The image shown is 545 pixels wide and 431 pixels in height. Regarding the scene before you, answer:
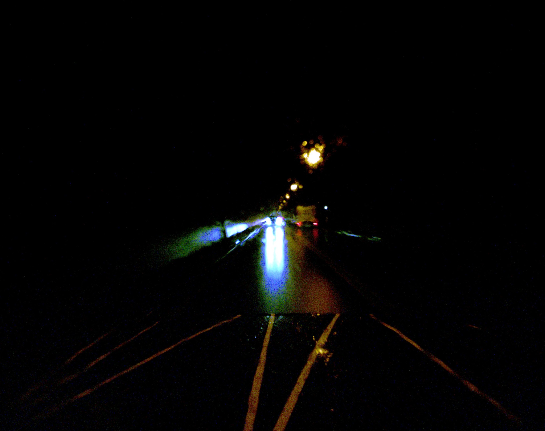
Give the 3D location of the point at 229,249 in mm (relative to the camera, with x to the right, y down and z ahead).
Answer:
(-2083, 1533, 9104)

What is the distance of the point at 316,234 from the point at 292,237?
5.56 meters

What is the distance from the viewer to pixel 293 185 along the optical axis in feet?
71.7

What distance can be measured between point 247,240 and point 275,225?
14.8 meters

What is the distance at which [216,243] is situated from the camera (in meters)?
10.5

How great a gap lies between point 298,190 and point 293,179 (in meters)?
8.47

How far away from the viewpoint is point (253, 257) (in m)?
8.06

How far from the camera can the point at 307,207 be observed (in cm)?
1927

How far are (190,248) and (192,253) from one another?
19 cm

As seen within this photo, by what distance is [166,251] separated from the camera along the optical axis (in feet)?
19.1

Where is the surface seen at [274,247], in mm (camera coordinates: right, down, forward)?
(68, 1600, 10203)

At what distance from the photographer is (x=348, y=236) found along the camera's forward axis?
559 inches

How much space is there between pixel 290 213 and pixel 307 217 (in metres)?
1.76

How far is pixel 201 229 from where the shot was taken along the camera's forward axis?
8.81 metres

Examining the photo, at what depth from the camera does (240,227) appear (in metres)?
18.5

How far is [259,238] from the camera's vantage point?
14667 mm

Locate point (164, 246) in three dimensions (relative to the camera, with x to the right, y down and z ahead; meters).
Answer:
(-3.28, 0.87, 5.74)
